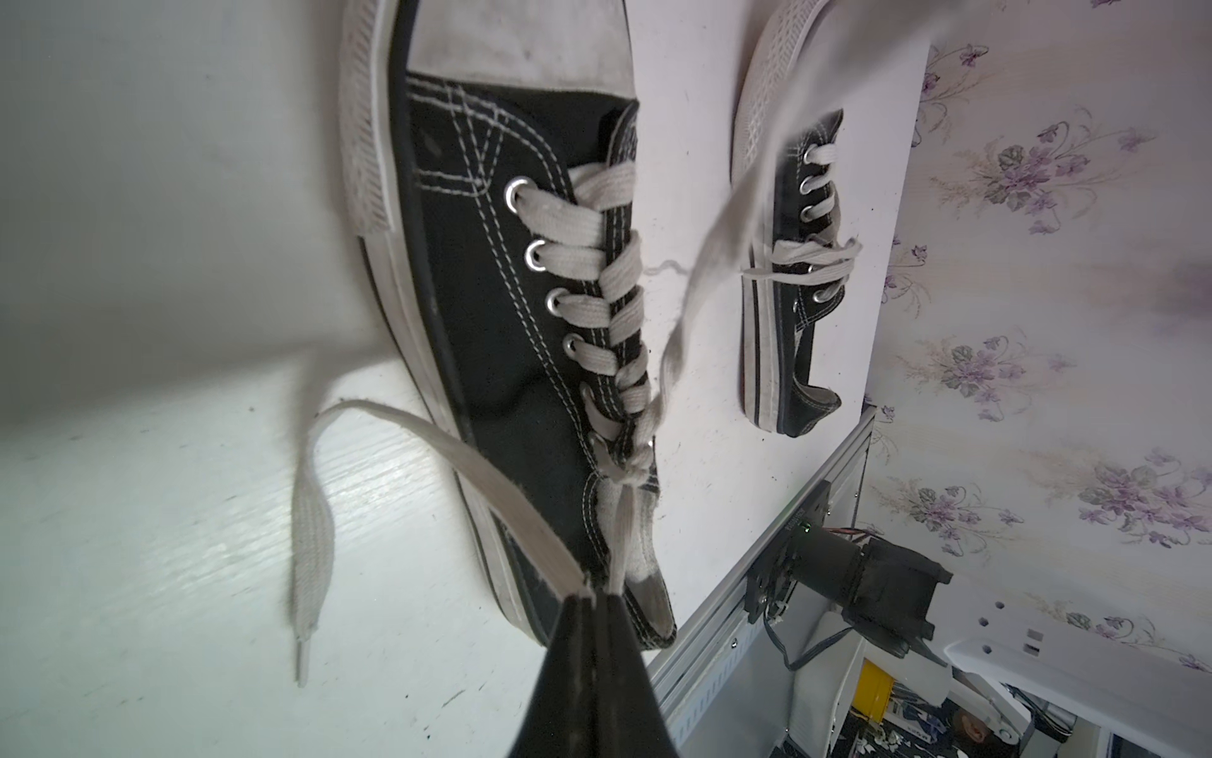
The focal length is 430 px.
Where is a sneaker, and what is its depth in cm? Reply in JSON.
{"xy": [490, 103], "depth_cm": 10.2}
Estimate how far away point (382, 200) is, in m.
0.10
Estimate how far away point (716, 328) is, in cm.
27.2
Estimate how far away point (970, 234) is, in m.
0.56
